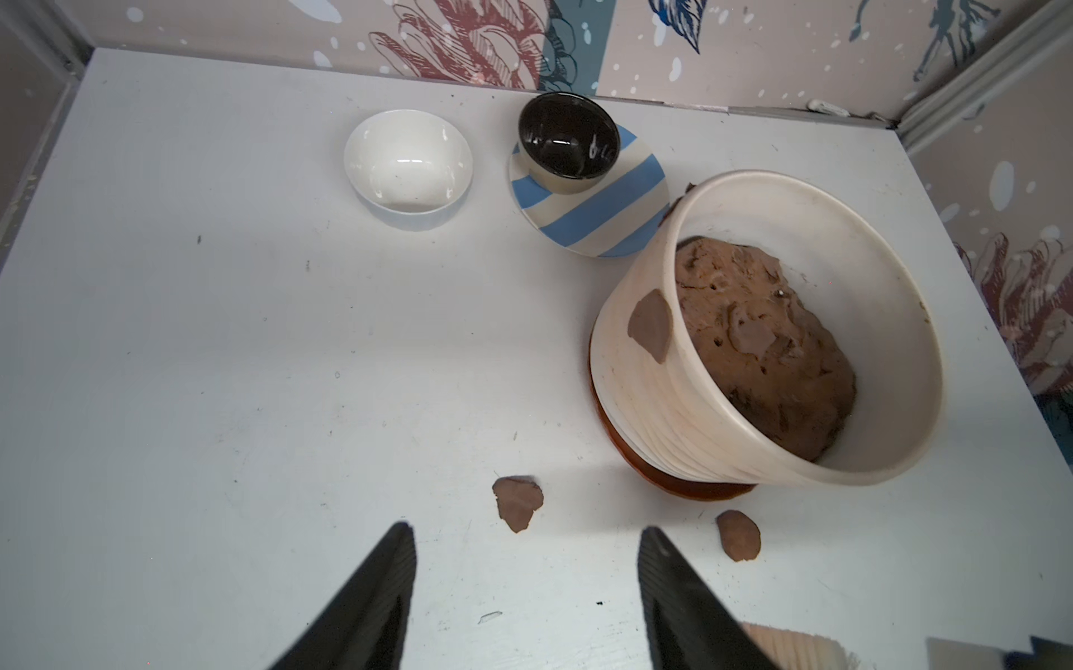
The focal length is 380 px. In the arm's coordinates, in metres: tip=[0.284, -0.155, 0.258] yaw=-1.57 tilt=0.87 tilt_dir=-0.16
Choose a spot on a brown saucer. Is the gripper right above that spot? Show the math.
Brown saucer: pixel (710, 494)
Where the gripper would land: (473, 506)
Error right in the picture ≈ 0.211 m
Error up in the picture ≈ 0.008 m
Picture right, in the arm's axes = (cos(yaw), sin(yaw)) = (cos(-1.57), sin(-1.57)) = (0.001, -1.000)
Picture up, in the arm's axes = (-sin(yaw), cos(yaw)) = (1.000, 0.001)
Move = error right · picture right + error up · picture up = 0.211 · (0.001, -1.000) + 0.008 · (1.000, 0.001) = (0.008, -0.211) m
Goal = tip + move = (0.284, -0.155) + (0.008, -0.211) = (0.292, -0.366) m
Distance to move = √(0.008² + (-0.211)²) = 0.211 m
Lined up (within 0.02 m)? 0.211 ≥ 0.02, so no
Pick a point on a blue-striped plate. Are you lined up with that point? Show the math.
Blue-striped plate: pixel (601, 221)
Where the gripper would land: (473, 506)
Error right in the picture ≈ 0.134 m
Error up in the picture ≈ 0.287 m
Picture right, in the arm's axes = (cos(yaw), sin(yaw)) = (cos(-1.57), sin(-1.57)) = (0.001, -1.000)
Picture up, in the arm's axes = (-sin(yaw), cos(yaw)) = (1.000, 0.001)
Move = error right · picture right + error up · picture up = 0.134 · (0.001, -1.000) + 0.287 · (1.000, 0.001) = (0.287, -0.134) m
Goal = tip + move = (0.284, -0.155) + (0.287, -0.134) = (0.571, -0.289) m
Distance to move = √(0.287² + (-0.134)²) = 0.317 m
Lined up (within 0.02 m)? 0.317 ≥ 0.02, so no
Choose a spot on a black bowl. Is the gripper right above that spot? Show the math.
Black bowl: pixel (568, 133)
Where the gripper would land: (473, 506)
Error right in the picture ≈ 0.086 m
Error up in the picture ≈ 0.372 m
Picture right, in the arm's axes = (cos(yaw), sin(yaw)) = (cos(-1.57), sin(-1.57)) = (0.001, -1.000)
Picture up, in the arm's axes = (-sin(yaw), cos(yaw)) = (1.000, 0.001)
Move = error right · picture right + error up · picture up = 0.086 · (0.001, -1.000) + 0.372 · (1.000, 0.001) = (0.372, -0.086) m
Goal = tip + move = (0.284, -0.155) + (0.372, -0.086) = (0.656, -0.241) m
Distance to move = √(0.372² + (-0.086)²) = 0.382 m
Lined up (within 0.02 m)? 0.382 ≥ 0.02, so no
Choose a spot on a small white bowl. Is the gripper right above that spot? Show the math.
Small white bowl: pixel (408, 157)
Where the gripper would land: (473, 506)
Error right in the picture ≈ -0.087 m
Error up in the picture ≈ 0.317 m
Picture right, in the arm's axes = (cos(yaw), sin(yaw)) = (cos(-1.57), sin(-1.57)) = (0.001, -1.000)
Picture up, in the arm's axes = (-sin(yaw), cos(yaw)) = (1.000, 0.001)
Move = error right · picture right + error up · picture up = -0.087 · (0.001, -1.000) + 0.317 · (1.000, 0.001) = (0.317, 0.087) m
Goal = tip + move = (0.284, -0.155) + (0.317, 0.087) = (0.601, -0.068) m
Distance to move = √(0.317² + 0.087²) = 0.329 m
Lined up (within 0.02 m)? 0.329 ≥ 0.02, so no
